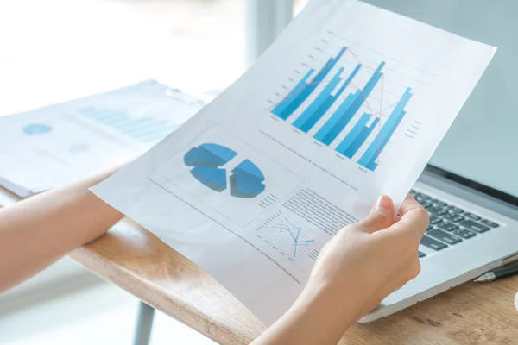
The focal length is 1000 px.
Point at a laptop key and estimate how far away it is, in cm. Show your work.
Pixel: (444, 236)
Opposite edges: (427, 232), (461, 241)
Apparent span = √((461 − 427)² + (241 − 232)²) = 35 px
Actual span ≈ 3.8 cm
Distance = focal length × actual span ÷ apparent span = 1000 × 3.8 ÷ 35 = 108.6 cm
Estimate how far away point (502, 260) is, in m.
1.06
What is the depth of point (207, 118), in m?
1.08
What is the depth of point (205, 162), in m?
1.05
